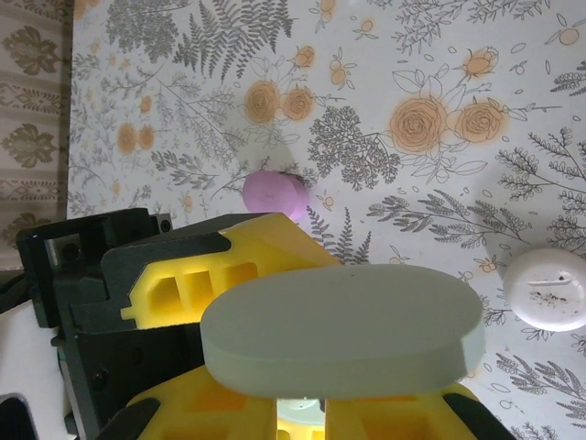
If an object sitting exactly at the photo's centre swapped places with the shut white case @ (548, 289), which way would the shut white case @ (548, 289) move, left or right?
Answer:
Left
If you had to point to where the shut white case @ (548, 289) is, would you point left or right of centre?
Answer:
Right
